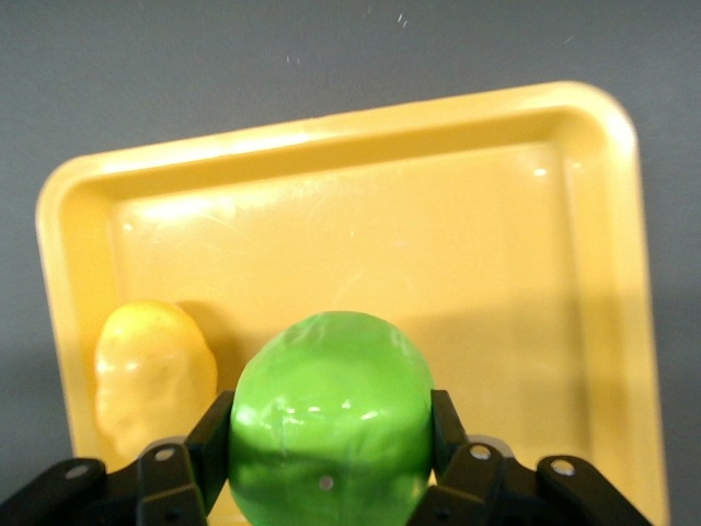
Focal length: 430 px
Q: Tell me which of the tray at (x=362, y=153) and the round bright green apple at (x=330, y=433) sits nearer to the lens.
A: the round bright green apple
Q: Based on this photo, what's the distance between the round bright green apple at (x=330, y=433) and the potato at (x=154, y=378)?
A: 14.2 cm
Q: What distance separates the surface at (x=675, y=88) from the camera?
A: 23.7 cm
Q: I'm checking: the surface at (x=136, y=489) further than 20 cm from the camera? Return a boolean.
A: false
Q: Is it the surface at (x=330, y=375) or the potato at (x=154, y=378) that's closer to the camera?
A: the surface at (x=330, y=375)
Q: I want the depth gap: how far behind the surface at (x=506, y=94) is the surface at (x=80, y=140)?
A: 5.6 cm
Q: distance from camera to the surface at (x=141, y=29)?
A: 26.5 cm
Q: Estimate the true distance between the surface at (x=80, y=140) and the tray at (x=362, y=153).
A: 18.6 cm
